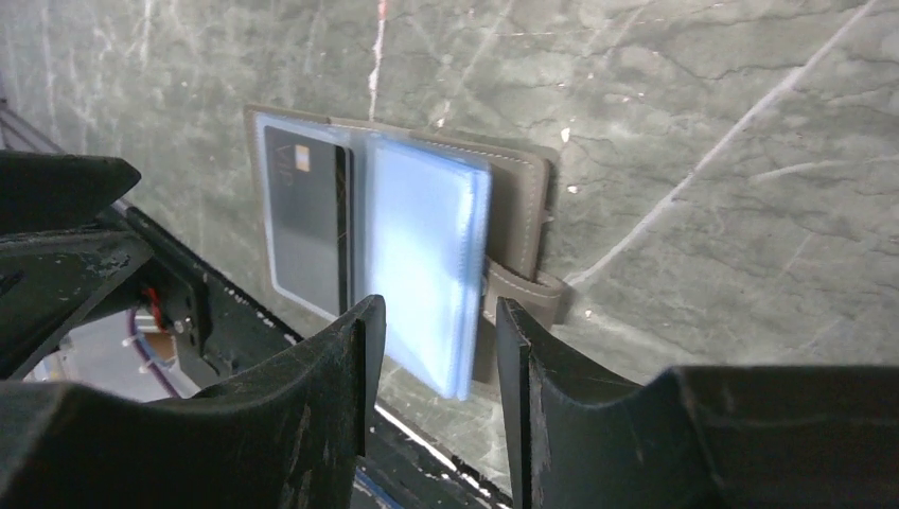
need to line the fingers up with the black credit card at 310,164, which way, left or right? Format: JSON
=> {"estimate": "left"}
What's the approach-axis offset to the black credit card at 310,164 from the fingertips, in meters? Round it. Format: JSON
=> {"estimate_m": 0.08}
